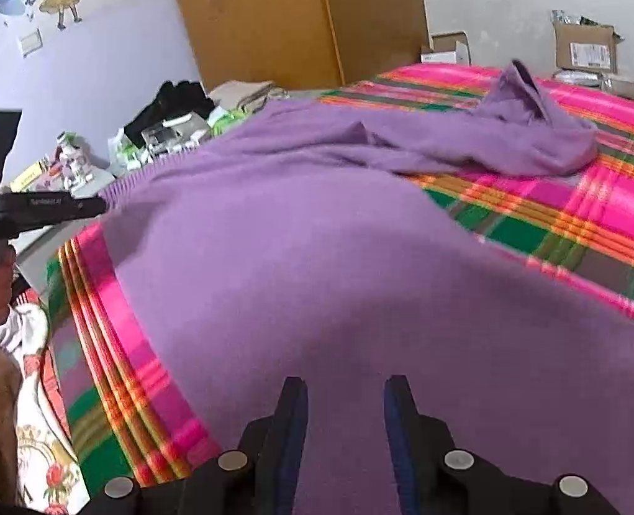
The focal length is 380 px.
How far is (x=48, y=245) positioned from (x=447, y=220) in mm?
1102

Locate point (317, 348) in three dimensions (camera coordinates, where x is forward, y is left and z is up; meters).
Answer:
(0.198, 0.000, -0.048)

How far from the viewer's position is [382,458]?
14.3 centimetres

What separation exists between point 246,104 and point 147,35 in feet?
2.493

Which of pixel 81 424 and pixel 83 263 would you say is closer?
pixel 81 424

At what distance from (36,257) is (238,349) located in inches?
40.84

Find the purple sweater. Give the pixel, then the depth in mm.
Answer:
(413, 299), 204 mm

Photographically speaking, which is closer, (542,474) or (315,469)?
(542,474)

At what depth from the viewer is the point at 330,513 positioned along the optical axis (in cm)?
13.0

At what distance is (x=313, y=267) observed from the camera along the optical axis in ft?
0.808

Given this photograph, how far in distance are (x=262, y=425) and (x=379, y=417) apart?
0.283 feet

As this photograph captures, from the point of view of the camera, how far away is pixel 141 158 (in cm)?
99.9

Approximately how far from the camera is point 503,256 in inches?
8.47

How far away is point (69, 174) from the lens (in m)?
1.076

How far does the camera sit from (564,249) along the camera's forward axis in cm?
21.3

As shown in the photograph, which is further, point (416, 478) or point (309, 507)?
point (309, 507)

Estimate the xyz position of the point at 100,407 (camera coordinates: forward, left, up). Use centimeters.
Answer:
(20.3, 14.1, -9.2)

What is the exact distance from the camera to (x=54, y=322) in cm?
29.3
